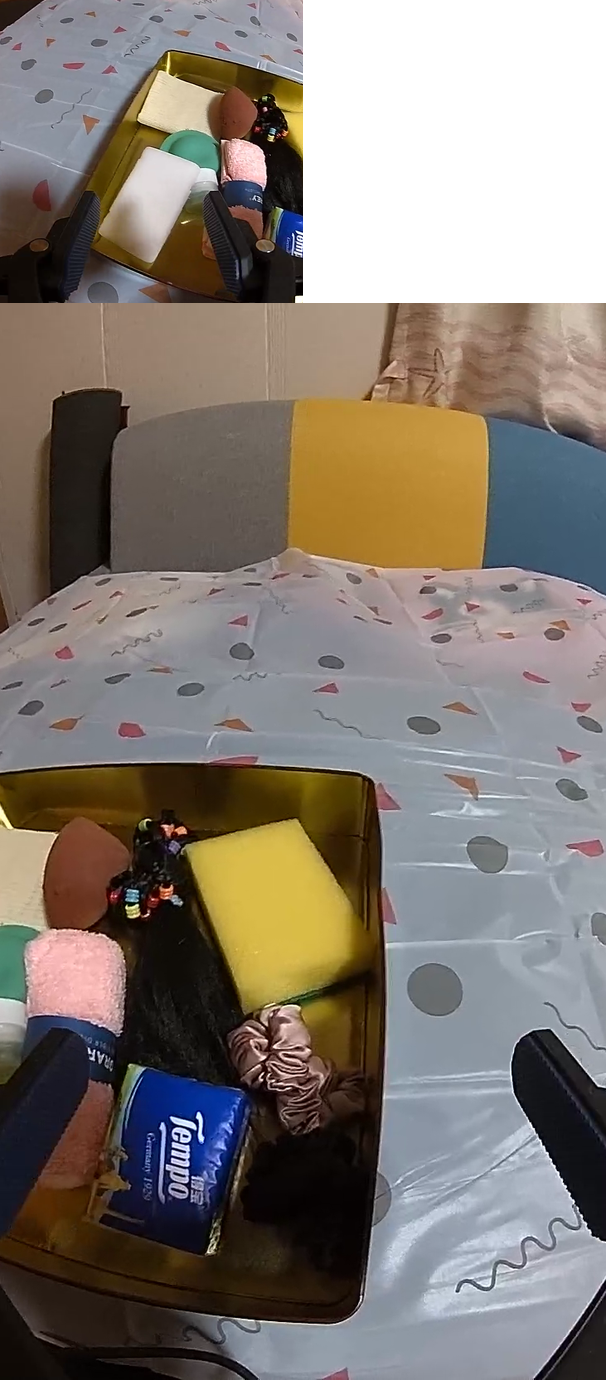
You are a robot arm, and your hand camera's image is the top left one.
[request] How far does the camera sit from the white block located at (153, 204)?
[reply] It's about 21.8 centimeters away.
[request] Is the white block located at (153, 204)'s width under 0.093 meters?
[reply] Yes
